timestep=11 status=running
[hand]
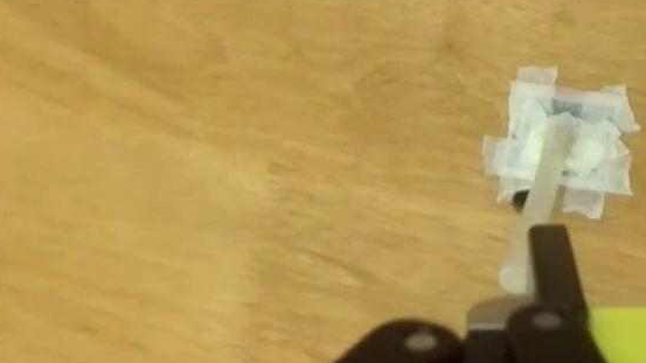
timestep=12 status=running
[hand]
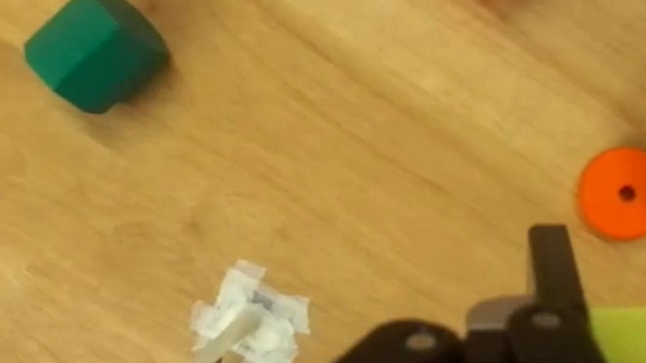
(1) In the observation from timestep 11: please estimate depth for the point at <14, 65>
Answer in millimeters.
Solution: 331 mm
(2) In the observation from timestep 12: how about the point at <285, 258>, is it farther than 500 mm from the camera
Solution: No
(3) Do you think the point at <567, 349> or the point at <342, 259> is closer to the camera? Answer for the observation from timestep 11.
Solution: The point at <567, 349>
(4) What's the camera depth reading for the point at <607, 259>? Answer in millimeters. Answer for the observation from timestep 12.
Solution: 338 mm
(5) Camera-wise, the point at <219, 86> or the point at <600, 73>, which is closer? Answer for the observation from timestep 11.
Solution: The point at <600, 73>
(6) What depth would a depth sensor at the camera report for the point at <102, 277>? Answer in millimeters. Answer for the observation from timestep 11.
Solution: 329 mm
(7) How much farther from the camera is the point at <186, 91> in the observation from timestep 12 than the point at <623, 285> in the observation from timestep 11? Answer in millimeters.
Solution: 112 mm
